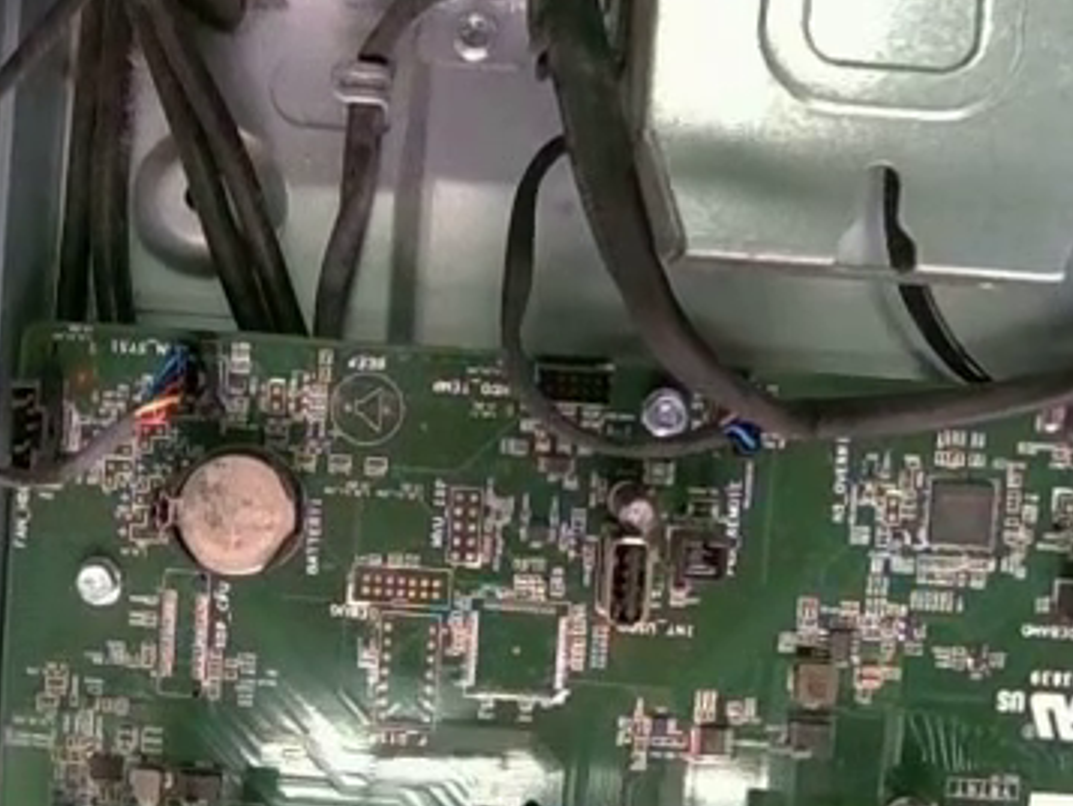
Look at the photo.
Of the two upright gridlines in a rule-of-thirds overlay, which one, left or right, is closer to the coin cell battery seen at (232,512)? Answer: left
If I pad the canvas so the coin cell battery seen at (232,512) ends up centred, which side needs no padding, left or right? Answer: right
